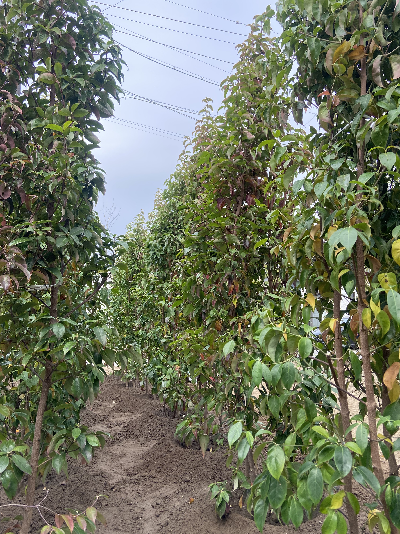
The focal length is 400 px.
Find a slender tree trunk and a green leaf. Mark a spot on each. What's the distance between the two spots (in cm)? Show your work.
Slender tree trunk: at (368, 378), depth ~ 127.8 cm
Green leaf: at (275, 461), depth ~ 111.7 cm
Difference across the image ~ 37.3 cm
Depth difference = 127.8 - 111.7 = 16.1 cm
Straight-line distance = sqrt(difference across the image**2 + depth difference**2) = sqrt(37.3**2 + 16.1**2) = 40.6 cm
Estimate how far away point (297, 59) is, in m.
1.53
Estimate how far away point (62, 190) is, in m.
1.80
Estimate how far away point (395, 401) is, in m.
1.18
